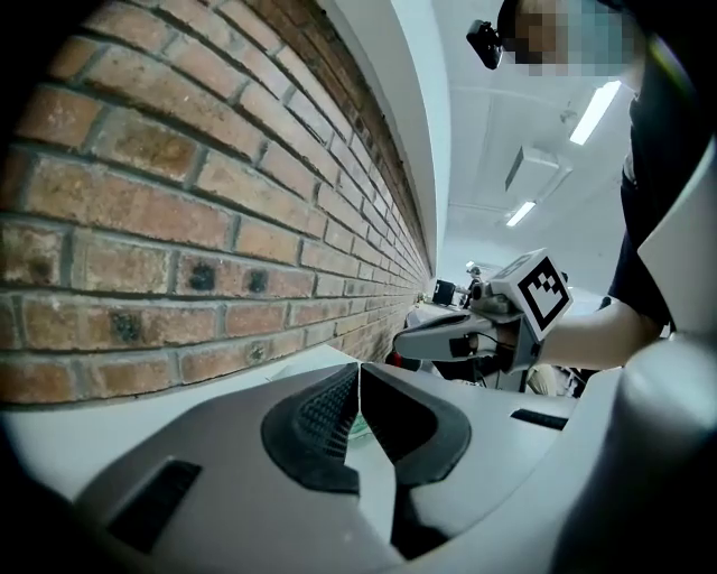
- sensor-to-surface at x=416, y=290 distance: 2.00 m
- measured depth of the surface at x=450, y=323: 0.20 m
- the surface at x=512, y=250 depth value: 3.47 m
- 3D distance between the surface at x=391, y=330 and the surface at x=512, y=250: 4.52 m
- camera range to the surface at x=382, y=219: 0.60 m
